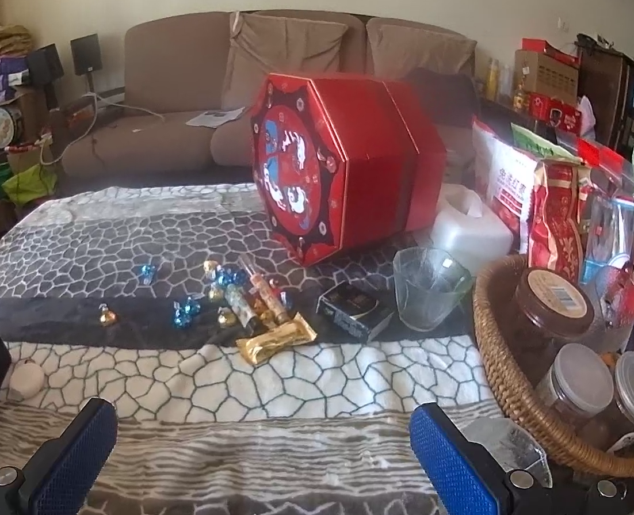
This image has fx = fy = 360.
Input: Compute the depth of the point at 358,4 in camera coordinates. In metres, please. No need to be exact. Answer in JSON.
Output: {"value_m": 1.51}
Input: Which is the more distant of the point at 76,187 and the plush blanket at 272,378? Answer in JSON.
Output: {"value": "point at 76,187"}
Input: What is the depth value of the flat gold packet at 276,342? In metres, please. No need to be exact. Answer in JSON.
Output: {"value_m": 0.36}
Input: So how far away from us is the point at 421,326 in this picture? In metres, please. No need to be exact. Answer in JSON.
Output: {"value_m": 0.40}
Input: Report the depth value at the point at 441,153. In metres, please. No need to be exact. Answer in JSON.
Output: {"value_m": 0.42}
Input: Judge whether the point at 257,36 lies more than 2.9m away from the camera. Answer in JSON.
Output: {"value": false}
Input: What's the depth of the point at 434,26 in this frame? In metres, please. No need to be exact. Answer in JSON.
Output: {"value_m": 1.49}
